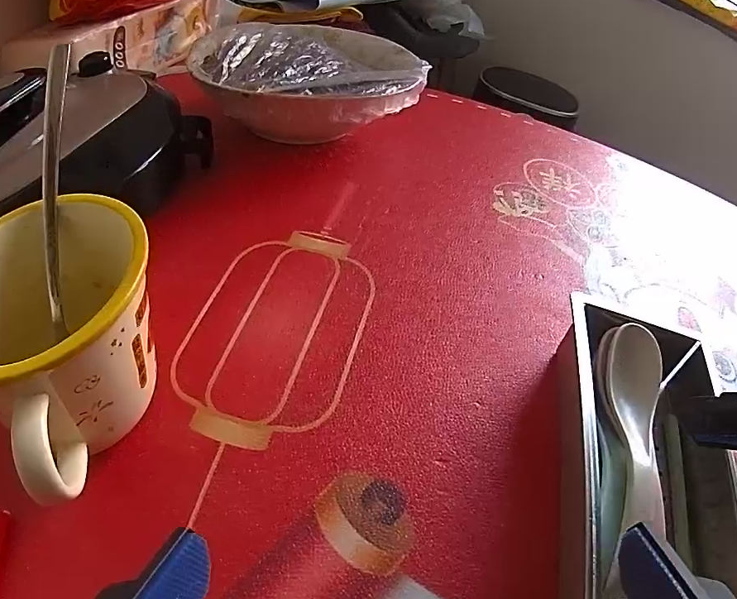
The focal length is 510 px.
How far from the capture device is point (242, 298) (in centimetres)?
28.5

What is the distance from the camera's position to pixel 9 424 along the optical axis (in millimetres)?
157

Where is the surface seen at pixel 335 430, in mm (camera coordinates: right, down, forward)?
(-16, 61, 233)

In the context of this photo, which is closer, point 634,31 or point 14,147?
point 14,147

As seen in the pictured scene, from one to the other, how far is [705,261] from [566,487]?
12.54 inches

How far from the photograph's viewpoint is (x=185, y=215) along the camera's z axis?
0.333 meters

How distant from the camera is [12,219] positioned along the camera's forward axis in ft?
0.615

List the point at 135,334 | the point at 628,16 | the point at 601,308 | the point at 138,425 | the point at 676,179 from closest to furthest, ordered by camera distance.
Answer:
the point at 135,334 < the point at 138,425 < the point at 601,308 < the point at 676,179 < the point at 628,16

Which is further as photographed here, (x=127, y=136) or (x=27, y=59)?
(x=27, y=59)

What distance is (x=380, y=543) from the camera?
196 millimetres

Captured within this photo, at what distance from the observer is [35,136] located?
10.83 inches

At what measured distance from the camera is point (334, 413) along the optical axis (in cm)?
23.9

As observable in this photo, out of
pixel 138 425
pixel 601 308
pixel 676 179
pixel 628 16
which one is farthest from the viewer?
pixel 628 16

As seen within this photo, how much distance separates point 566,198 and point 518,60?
87.0 centimetres

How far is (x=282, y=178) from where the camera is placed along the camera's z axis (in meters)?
0.377

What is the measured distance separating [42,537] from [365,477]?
0.152 metres

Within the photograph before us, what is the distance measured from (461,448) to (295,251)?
16.0 cm

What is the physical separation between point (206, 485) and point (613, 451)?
189mm

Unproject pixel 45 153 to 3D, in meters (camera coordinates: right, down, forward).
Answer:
(-0.145, -0.071, 0.191)

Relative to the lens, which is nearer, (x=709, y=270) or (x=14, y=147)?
(x=14, y=147)

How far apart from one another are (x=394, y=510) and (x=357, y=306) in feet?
0.401

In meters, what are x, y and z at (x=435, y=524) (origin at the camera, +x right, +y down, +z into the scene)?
(0.028, 0.097, 0.204)

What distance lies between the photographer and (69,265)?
0.205 meters
